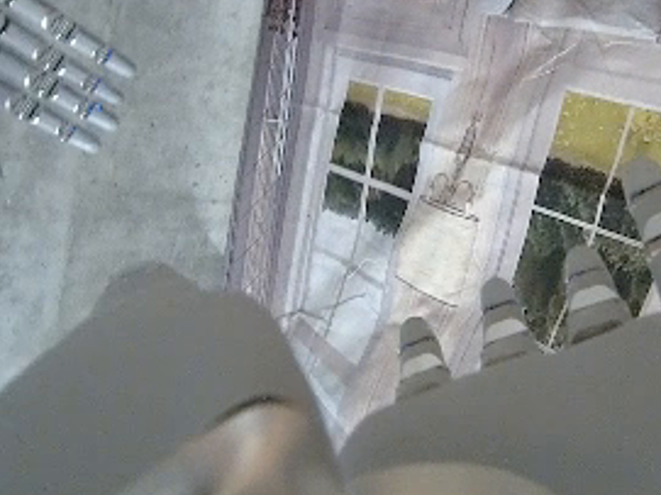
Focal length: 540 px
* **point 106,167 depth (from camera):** 862 mm
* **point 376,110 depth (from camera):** 773 mm
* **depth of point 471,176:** 647 mm
